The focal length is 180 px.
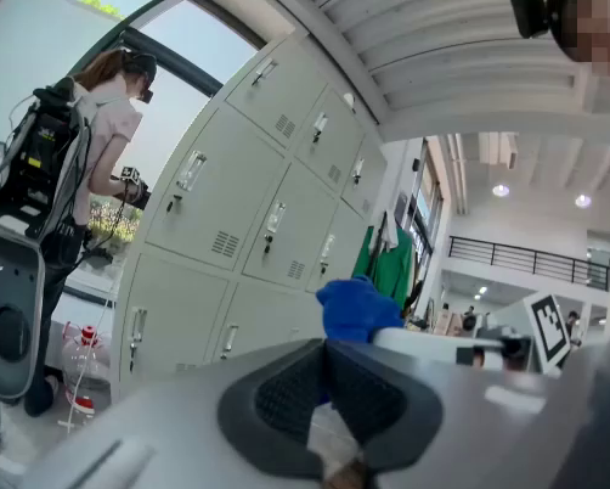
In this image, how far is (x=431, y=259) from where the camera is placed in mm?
4598

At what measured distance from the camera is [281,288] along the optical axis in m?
0.690

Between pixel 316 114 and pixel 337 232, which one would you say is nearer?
pixel 316 114

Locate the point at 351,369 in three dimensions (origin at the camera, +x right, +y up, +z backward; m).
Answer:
(0.022, -0.061, -0.078)

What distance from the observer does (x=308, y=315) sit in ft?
2.648

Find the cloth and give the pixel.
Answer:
(354, 308)

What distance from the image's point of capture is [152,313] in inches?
16.42

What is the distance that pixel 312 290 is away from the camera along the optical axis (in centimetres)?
80.2

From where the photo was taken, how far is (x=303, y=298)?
77.1 centimetres

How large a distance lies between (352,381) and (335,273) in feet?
2.713

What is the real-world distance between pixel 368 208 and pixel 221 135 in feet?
2.622

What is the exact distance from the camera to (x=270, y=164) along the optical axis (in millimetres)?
584

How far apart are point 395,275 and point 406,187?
154.5 cm

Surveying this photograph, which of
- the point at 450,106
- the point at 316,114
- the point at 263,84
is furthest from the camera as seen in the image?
the point at 450,106

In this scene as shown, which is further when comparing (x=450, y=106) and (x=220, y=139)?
(x=450, y=106)

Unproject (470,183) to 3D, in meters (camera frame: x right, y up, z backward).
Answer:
(4.753, 1.818, -3.994)

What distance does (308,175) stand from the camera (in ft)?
2.254

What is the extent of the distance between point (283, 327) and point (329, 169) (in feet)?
2.303
